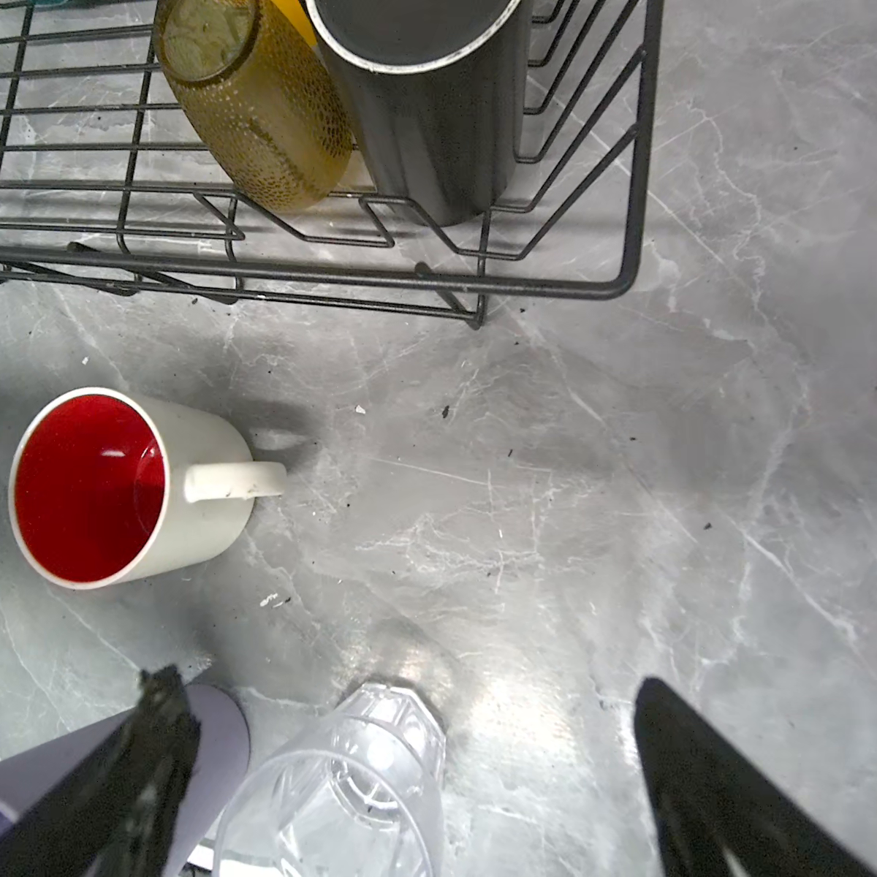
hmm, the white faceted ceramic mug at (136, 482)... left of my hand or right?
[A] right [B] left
B
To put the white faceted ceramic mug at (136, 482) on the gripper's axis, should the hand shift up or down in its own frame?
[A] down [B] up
A
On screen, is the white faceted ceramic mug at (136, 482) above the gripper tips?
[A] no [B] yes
B
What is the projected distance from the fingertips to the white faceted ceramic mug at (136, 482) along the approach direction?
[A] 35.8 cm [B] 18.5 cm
B
